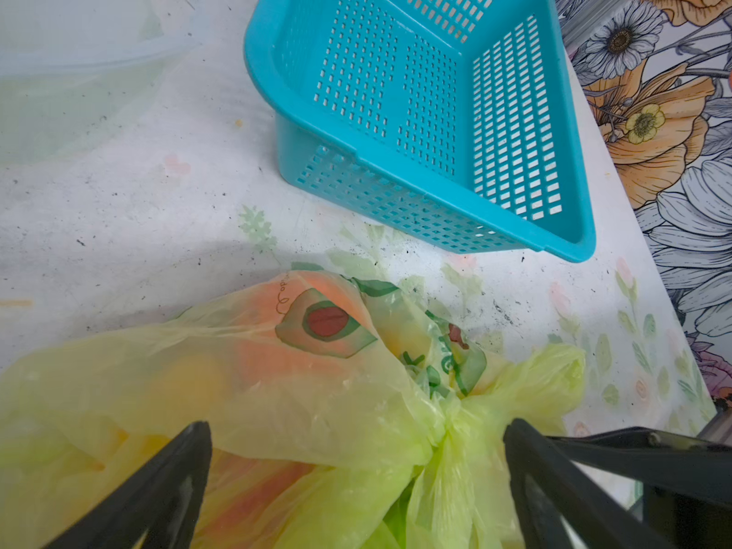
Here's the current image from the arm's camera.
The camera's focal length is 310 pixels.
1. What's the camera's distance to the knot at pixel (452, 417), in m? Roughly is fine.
0.15 meters
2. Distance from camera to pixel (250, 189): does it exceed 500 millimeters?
No
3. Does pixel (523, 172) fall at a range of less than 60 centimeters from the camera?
Yes
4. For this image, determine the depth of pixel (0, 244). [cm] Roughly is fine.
16 centimeters
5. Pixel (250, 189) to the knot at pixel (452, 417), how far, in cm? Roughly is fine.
19 centimeters
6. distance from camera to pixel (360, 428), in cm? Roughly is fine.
12 centimeters
